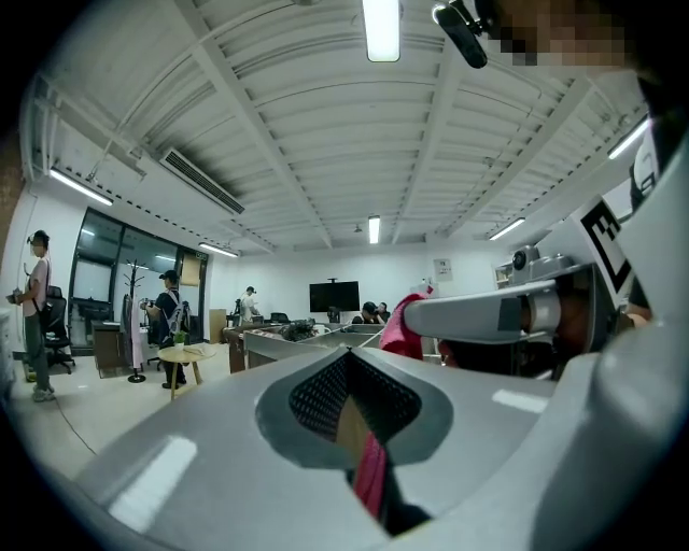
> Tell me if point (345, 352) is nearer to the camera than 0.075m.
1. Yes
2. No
2
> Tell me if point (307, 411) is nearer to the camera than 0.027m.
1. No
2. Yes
1
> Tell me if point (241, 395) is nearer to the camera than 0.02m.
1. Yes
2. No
2
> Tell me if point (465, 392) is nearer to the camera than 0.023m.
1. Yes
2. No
2
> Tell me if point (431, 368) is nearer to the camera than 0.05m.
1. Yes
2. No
2
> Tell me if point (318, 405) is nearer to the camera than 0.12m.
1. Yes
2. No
1
